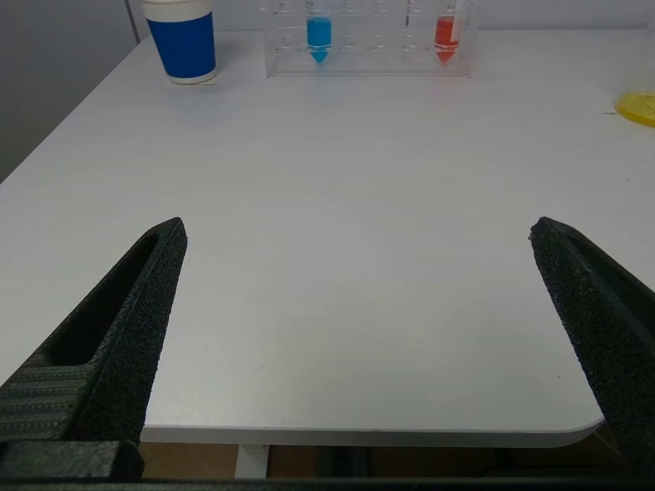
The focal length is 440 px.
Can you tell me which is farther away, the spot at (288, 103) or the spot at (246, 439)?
the spot at (288, 103)

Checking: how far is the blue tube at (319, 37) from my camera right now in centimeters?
51.0 cm

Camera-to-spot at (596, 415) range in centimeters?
21.8 cm

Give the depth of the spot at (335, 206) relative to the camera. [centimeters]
34.4 cm

